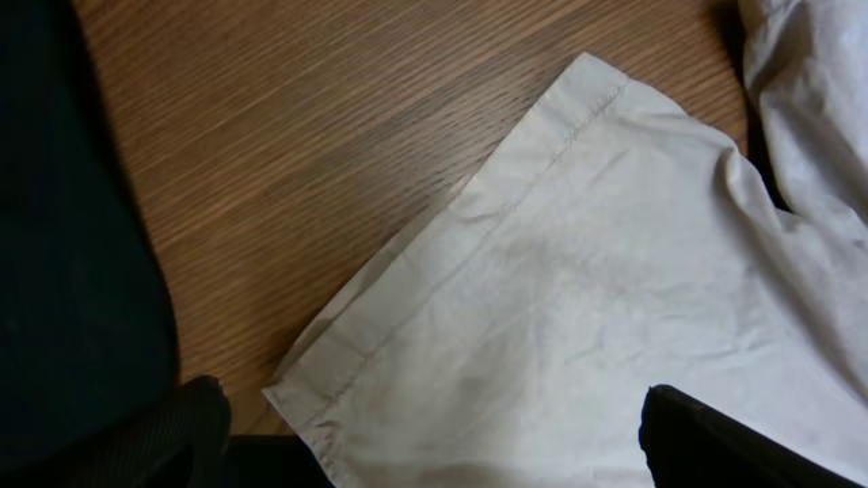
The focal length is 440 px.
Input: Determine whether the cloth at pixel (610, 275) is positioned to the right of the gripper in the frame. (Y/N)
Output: Y
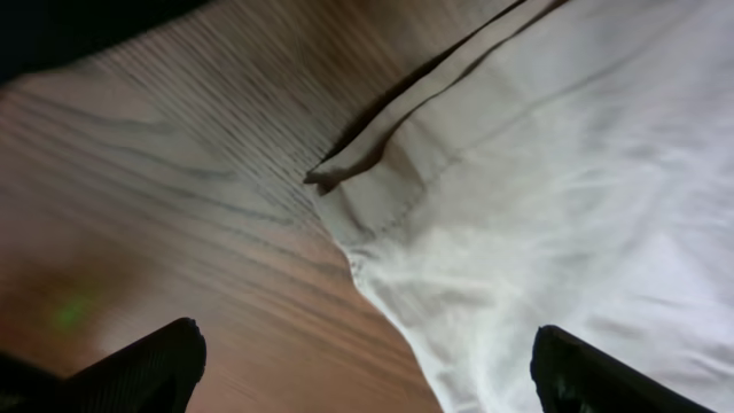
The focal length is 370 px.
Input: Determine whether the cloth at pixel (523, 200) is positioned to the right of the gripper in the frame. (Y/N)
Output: Y
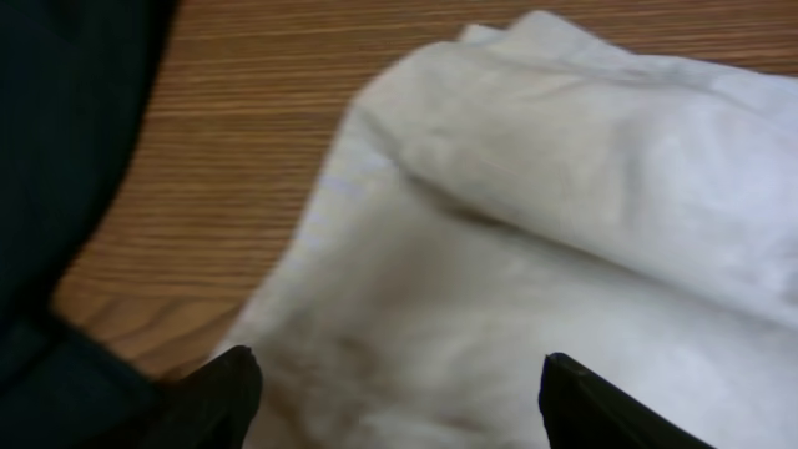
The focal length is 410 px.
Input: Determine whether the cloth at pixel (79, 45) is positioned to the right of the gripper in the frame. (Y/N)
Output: N
